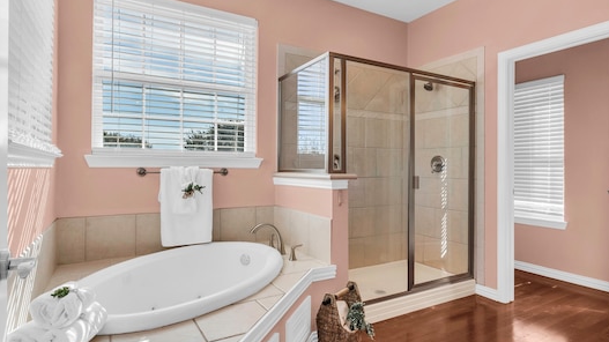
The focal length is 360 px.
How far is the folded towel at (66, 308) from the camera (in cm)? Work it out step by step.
Endpoints: (32, 319), (90, 292)
Real size ≈ 21.3 cm
Size in the image = sqrt((90 - 32)^2 + (319 - 292)^2) = 64 px
Distance = focal length * real size / size in the image = 360 * 21.3 / 64 = 119.8 cm
